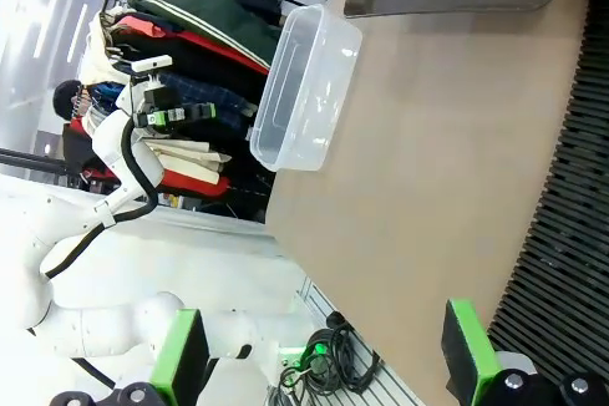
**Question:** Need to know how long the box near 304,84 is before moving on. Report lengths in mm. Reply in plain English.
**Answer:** Best guess, 301 mm.

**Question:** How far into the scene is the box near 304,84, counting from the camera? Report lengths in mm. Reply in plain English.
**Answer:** 785 mm or so.

